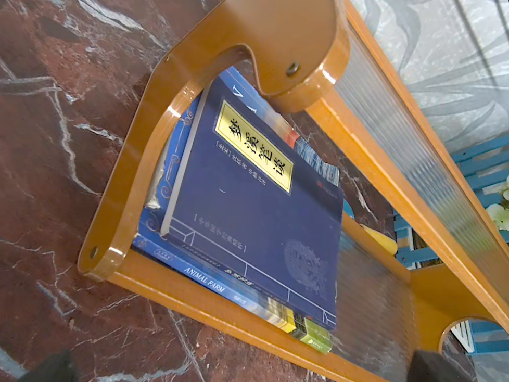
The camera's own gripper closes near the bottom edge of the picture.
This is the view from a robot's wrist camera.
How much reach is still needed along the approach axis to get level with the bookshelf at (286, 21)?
I'd say 11 centimeters.
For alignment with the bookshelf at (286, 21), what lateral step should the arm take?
Probably 2 centimeters right.
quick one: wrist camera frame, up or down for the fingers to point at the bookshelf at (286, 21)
The gripper should go up.
